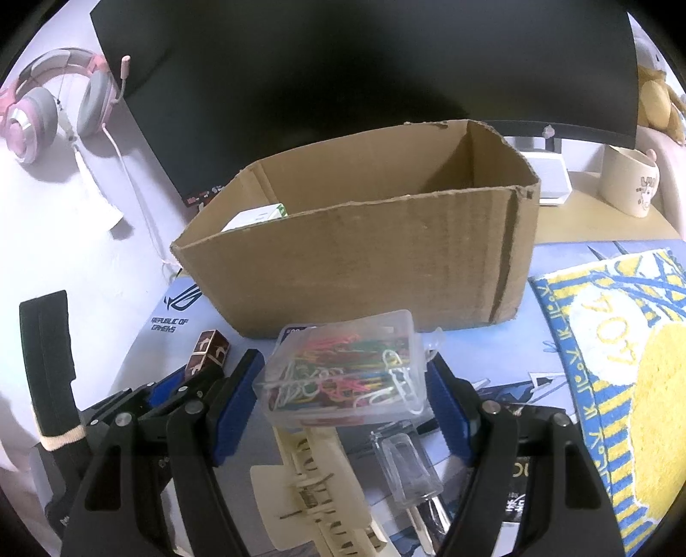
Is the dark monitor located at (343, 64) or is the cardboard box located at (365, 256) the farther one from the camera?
the dark monitor
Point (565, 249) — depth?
18.3 cm
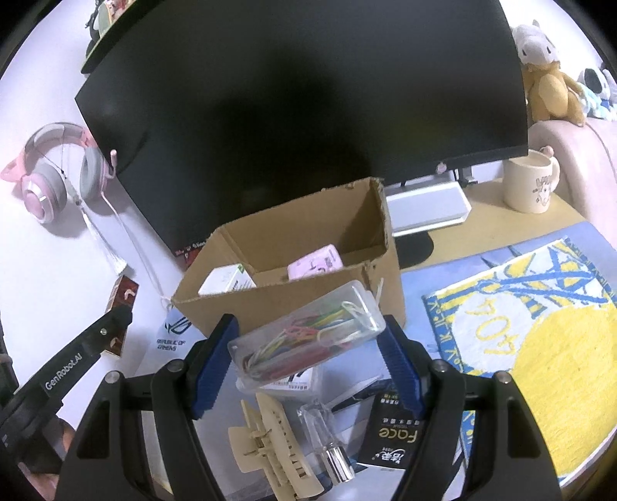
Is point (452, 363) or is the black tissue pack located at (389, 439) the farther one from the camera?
point (452, 363)
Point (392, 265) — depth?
16.3 cm
